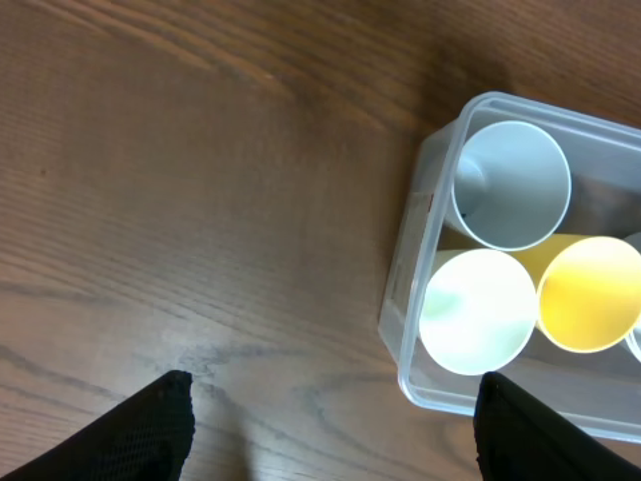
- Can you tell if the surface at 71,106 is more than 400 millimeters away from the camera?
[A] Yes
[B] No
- [B] No
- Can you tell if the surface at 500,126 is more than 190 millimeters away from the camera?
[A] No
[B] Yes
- [B] Yes
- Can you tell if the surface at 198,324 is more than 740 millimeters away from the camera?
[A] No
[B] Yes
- [A] No
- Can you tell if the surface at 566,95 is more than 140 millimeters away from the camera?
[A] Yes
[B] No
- [A] Yes
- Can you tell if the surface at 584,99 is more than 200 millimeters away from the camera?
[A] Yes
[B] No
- [A] Yes
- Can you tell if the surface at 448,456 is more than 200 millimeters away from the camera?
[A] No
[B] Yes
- [B] Yes
